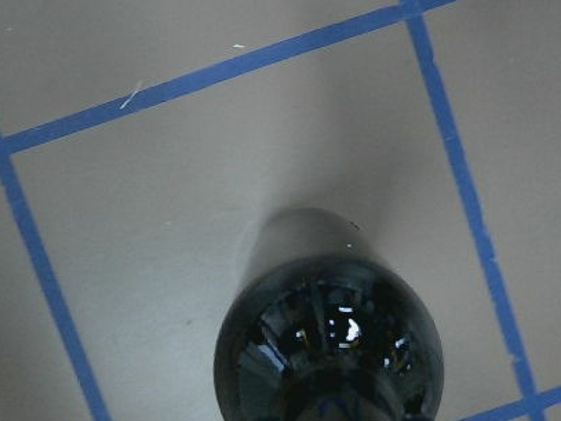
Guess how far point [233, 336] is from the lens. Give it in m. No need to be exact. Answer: I'd estimate 0.20 m.
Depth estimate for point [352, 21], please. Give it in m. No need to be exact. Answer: About 0.35 m.
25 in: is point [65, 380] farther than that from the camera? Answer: No
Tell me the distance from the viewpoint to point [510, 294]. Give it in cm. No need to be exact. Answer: About 36 cm.
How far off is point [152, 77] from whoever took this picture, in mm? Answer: Somewhere near 353 mm.
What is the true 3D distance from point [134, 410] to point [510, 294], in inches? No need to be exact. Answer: It's about 9 in.
